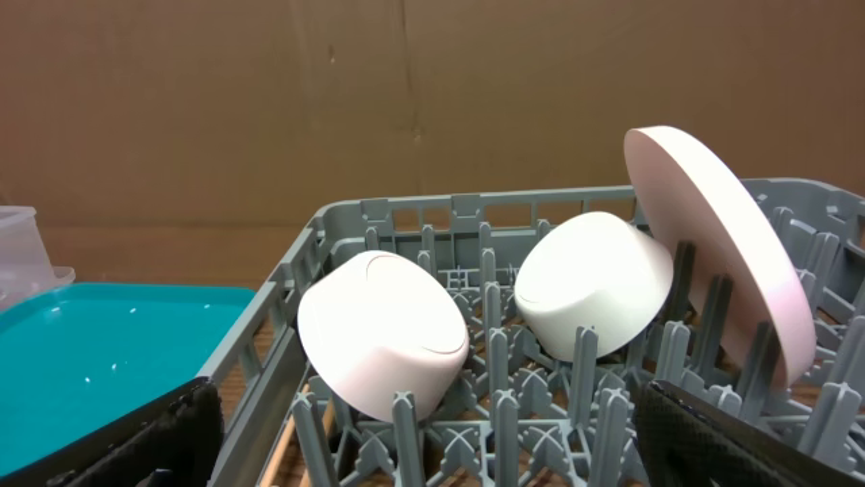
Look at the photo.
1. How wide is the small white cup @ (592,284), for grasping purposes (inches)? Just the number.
4.1
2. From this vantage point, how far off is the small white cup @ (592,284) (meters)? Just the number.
0.282
